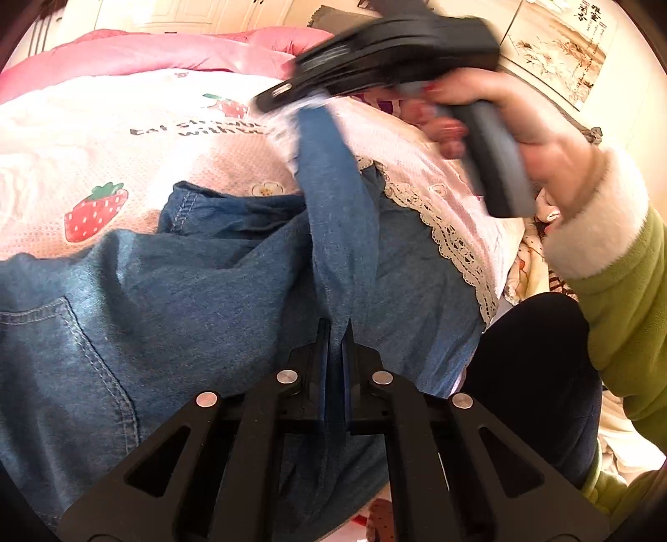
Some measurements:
At what distance from the camera does the spot at (312,465) appear, in millimeters? No need to be exact. Answer in a sentence. Answer: The spot at (312,465) lies at roughly 81 millimeters from the camera.
Which has the lower depth value, the spot at (159,280) or the spot at (413,239)? Answer in a sentence. Answer: Looking at the spot at (159,280) and the spot at (413,239), what sits nearer the lens is the spot at (159,280).
Which object has the greater depth, the spot at (384,380) or the spot at (407,344)? Answer in a sentence. Answer: Out of the spot at (384,380) and the spot at (407,344), the one further from the camera is the spot at (407,344).
From the camera, how far is the spot at (436,201), in millimeters? No need to be exact. Answer in a sentence. Answer: Seen from the camera, the spot at (436,201) lies at a depth of 334 millimeters.
Tell me the distance from the camera to the spot at (453,67). I need it in millimeters. No need to be exact. Answer in a sentence. Answer: Seen from the camera, the spot at (453,67) lies at a depth of 90 millimeters.
Any idea how far the spot at (413,239) is from the spot at (159,280), in millimeters? No need to be exact. Answer in a sentence. Answer: The 3D distance between the spot at (413,239) and the spot at (159,280) comes to 191 millimeters.
how far between the spot at (384,380) and the spot at (407,344)
I need it in millimeters. No need to be exact. Answer in a sentence. Answer: Measured in 3D, the distance from the spot at (384,380) to the spot at (407,344) is 74 millimeters.
